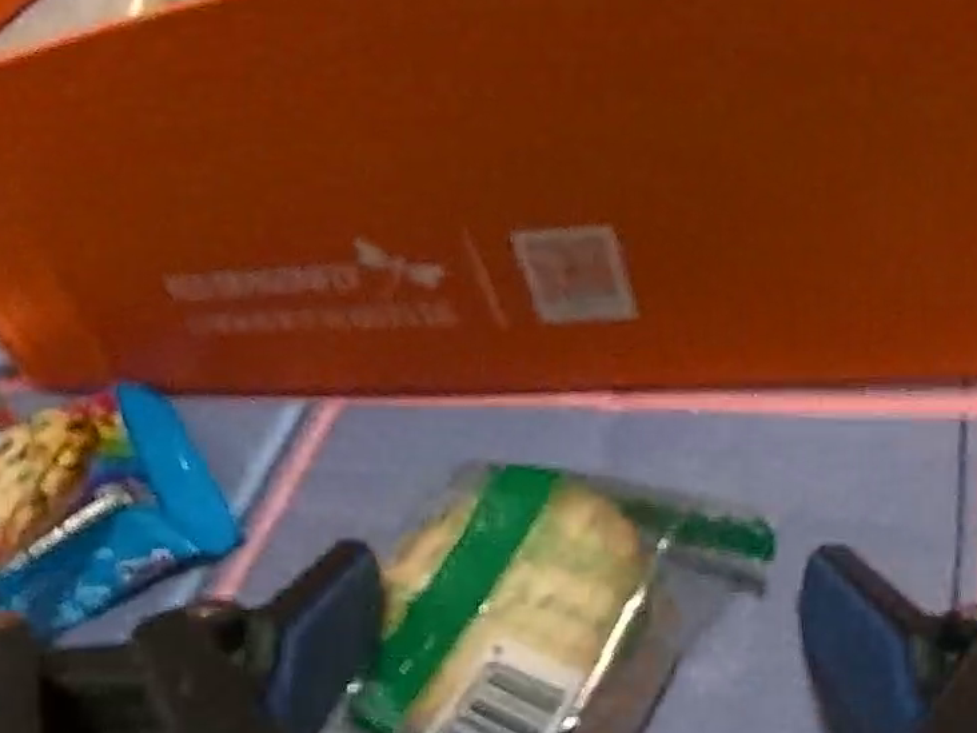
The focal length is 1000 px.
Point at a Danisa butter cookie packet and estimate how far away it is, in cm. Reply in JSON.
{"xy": [543, 601], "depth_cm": 13.0}
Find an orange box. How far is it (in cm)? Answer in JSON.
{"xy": [788, 136], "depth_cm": 15.7}
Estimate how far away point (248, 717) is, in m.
0.074
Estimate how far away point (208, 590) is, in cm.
19.6
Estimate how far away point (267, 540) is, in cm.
20.3
